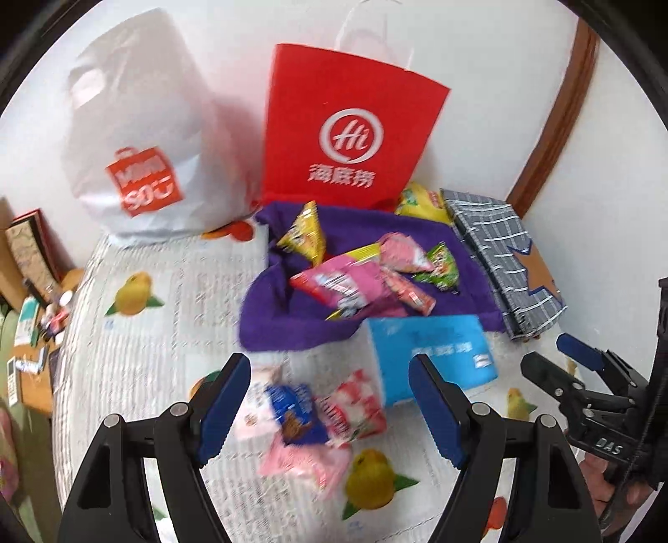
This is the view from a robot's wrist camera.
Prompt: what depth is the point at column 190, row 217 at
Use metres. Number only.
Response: 0.300

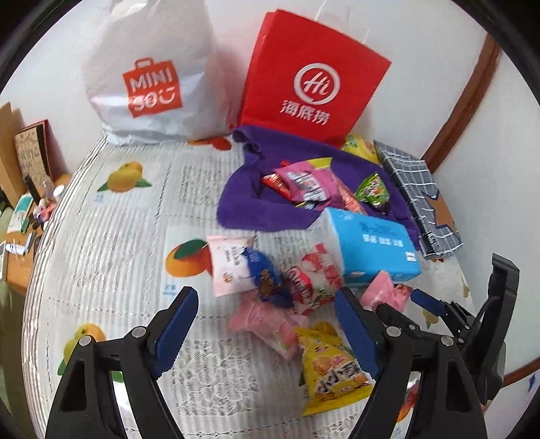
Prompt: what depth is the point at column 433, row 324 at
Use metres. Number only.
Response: 0.248

